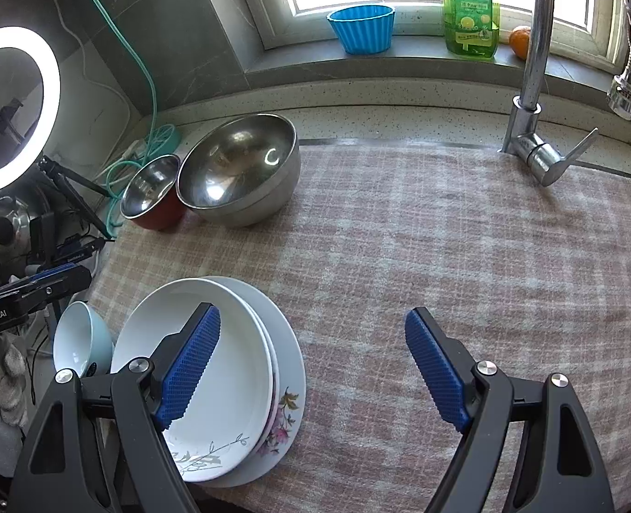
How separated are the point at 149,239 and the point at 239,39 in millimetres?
391

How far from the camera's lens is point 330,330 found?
0.24 meters

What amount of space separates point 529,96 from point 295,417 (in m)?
0.38

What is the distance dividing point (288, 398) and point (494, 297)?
19.3 cm

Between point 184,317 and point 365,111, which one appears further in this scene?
point 365,111

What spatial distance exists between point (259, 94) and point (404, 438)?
0.55 meters

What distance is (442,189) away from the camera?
0.917 ft

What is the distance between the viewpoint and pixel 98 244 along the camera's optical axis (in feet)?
1.39

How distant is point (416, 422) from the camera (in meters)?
0.19

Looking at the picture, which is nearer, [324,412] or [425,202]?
[324,412]

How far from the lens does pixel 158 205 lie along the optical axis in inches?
12.01

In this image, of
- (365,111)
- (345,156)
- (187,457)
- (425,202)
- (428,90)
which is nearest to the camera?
(187,457)

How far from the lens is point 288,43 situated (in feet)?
1.51

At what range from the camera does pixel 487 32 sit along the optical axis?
0.860ft

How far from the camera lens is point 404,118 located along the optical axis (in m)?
0.40

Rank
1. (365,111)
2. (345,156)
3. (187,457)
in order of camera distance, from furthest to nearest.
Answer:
(365,111) → (345,156) → (187,457)

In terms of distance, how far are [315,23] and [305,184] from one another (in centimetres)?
36.7

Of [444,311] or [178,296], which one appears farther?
[178,296]

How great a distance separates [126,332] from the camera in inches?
9.25

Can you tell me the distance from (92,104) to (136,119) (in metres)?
0.14

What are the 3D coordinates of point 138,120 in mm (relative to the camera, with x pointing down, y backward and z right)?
(-346, -579, -464)

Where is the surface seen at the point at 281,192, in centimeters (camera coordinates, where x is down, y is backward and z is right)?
(-6.3, -27.4, -3.4)

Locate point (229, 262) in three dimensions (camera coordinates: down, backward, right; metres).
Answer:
(0.007, -0.304, -0.095)
